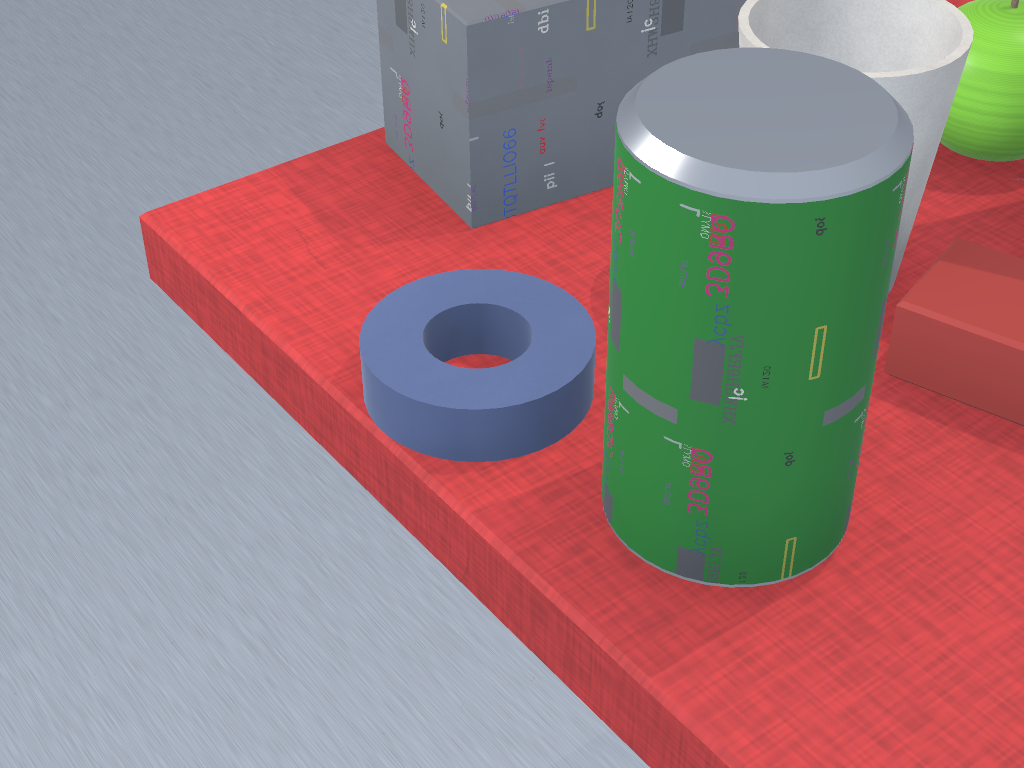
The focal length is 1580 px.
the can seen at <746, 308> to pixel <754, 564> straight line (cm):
7.8
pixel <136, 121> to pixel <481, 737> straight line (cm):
125.5
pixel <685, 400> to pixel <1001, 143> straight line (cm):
23.8
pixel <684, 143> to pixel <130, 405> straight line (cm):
152.9
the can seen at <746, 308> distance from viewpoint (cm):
34.5
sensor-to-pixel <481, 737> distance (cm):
141.4
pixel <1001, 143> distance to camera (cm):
54.6
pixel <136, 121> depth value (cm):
231.3
